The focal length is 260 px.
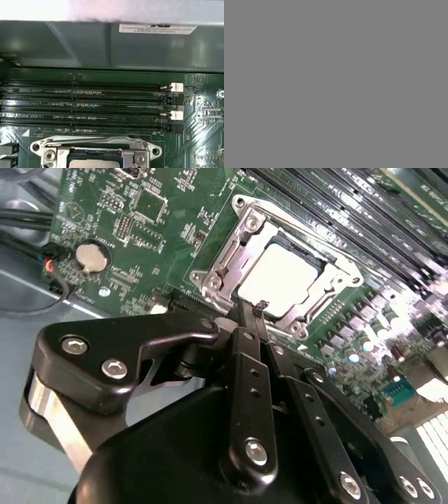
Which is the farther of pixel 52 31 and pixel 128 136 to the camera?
pixel 128 136

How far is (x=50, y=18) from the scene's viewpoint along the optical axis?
0.205 ft

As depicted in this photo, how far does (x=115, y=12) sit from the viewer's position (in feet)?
0.205

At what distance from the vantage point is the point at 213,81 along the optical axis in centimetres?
21.1

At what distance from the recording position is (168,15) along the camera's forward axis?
6.3cm

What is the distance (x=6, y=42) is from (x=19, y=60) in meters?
0.052

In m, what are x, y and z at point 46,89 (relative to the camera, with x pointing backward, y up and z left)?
(-0.209, -0.004, 0.052)

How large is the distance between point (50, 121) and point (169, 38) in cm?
12.7

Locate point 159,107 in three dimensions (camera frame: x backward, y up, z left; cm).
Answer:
(-20.5, -1.8, -3.7)

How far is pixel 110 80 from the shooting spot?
210 millimetres

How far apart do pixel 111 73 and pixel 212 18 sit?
15.0 cm

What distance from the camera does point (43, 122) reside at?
20.7 cm

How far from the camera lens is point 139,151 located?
0.660 ft

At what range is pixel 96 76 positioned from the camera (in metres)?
0.210

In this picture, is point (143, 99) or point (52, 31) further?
point (143, 99)

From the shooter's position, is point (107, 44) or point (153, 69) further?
point (153, 69)

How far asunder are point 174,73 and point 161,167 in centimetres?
7.4

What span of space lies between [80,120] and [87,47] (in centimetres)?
8.4

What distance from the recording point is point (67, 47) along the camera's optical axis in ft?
0.483

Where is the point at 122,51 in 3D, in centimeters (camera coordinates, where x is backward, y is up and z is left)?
(-14.8, 1.8, -0.6)
